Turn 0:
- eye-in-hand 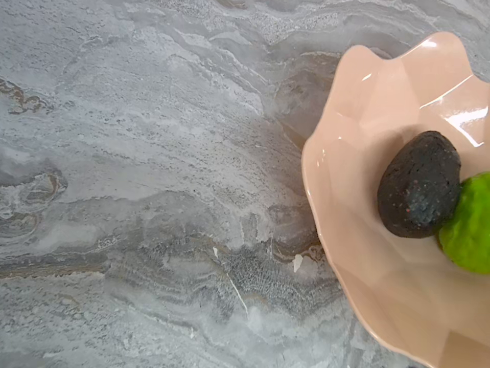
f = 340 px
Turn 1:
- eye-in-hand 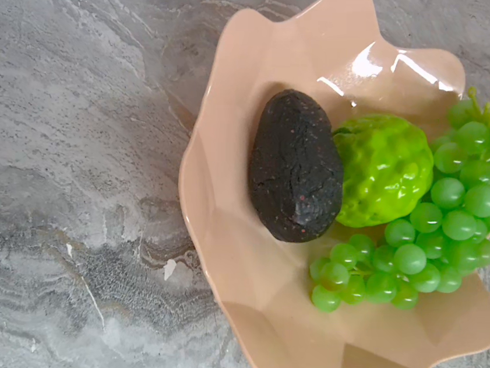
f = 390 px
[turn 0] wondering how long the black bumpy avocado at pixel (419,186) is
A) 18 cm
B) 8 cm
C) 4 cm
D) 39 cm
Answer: B)
